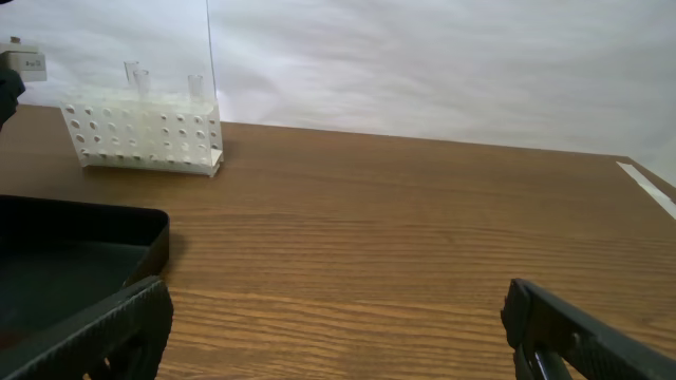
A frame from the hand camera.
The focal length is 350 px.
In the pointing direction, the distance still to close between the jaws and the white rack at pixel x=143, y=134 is 31.8 cm.
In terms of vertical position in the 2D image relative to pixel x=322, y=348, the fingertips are further up.
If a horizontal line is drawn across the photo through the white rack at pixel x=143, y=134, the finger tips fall below it.
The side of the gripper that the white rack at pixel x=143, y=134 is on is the left.
